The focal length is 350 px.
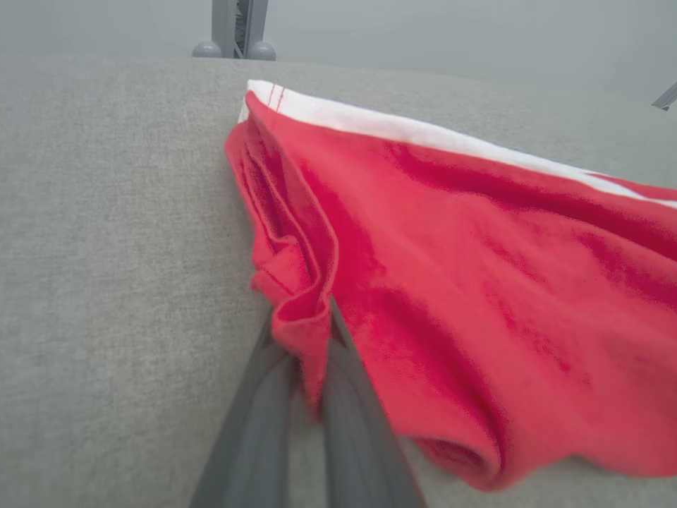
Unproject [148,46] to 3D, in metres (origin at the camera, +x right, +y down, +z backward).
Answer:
(-0.246, -0.271, -0.431)

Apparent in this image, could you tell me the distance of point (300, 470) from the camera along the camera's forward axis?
0.097 meters

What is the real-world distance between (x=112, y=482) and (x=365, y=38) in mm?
606

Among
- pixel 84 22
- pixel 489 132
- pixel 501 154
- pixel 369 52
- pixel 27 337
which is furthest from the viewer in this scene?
pixel 369 52

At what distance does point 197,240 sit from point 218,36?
0.449 meters

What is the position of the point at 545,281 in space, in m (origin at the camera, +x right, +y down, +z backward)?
(0.094, 0.012, -0.162)

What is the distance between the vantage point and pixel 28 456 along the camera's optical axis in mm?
79

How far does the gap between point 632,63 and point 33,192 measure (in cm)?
103.1

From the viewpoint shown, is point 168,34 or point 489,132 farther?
point 168,34

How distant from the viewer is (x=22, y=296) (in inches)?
3.94

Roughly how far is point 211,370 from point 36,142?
12.9cm

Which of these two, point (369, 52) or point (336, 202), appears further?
point (369, 52)

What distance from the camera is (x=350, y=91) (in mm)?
246

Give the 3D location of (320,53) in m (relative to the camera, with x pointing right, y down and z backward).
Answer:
(-0.028, -0.306, -0.534)

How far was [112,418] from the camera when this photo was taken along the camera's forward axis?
9.0 cm

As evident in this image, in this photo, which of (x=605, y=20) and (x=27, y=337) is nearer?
(x=27, y=337)

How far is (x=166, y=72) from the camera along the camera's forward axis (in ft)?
0.651

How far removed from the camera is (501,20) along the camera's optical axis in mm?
579

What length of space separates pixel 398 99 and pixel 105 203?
20.7cm

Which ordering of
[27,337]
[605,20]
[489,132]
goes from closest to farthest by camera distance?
[27,337] < [489,132] < [605,20]

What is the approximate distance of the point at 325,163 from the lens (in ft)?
0.520

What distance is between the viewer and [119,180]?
13.8cm
